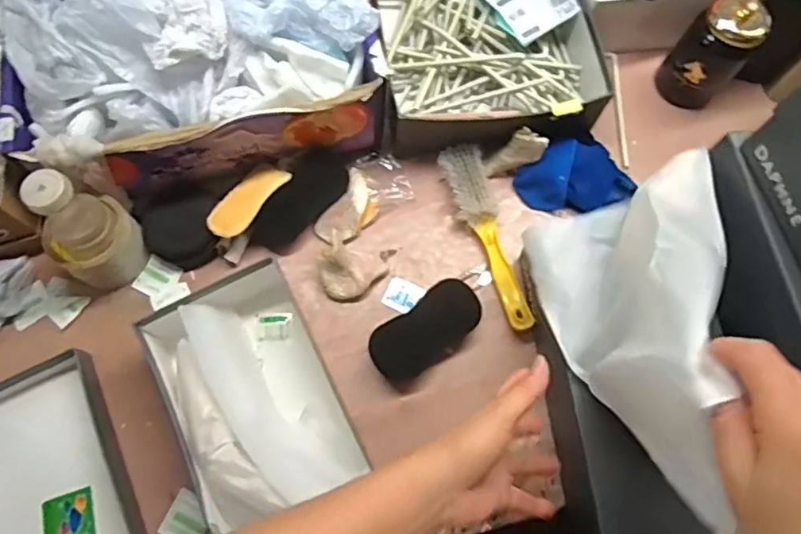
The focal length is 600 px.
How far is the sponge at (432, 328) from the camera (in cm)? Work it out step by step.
Edges: (377, 369), (476, 294)
True size across the line of sight ~ 13.8 cm
Apparent size = sqrt((476 - 377)**2 + (369 - 294)**2) = 124 px
Distance from the camera = focal length * true size / apparent size = 600 * 13.8 / 124 = 66.8 cm
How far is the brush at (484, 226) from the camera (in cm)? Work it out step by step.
Edges: (455, 146), (515, 332)
True size across the line of sight ~ 22.8 cm
Apparent size = sqrt((515 - 455)**2 + (332 - 146)**2) = 195 px
Distance from the camera = focal length * true size / apparent size = 600 * 22.8 / 195 = 70.2 cm
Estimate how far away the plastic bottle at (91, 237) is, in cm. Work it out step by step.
Edges: (27, 175), (136, 278)
True size across the line of sight ~ 15.5 cm
Apparent size = sqrt((136 - 27)**2 + (278 - 175)**2) = 150 px
Distance from the camera = focal length * true size / apparent size = 600 * 15.5 / 150 = 62.0 cm
